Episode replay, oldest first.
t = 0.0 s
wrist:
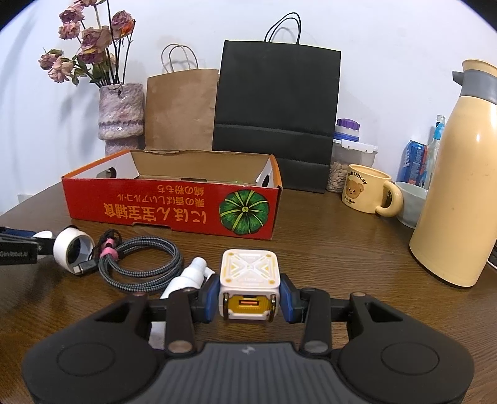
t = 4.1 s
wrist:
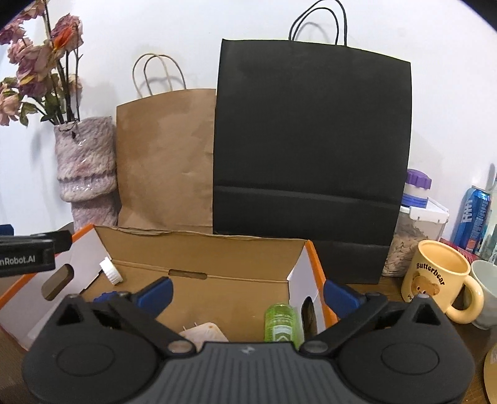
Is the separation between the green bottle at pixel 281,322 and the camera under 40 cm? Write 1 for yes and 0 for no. 1
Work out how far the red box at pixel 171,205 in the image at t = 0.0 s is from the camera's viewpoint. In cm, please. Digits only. 28
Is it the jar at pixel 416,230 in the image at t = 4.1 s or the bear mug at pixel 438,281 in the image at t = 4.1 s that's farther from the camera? jar
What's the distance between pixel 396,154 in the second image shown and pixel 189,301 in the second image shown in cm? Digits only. 33
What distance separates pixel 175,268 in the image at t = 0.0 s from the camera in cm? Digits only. 21
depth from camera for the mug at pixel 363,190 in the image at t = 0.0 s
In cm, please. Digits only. 40
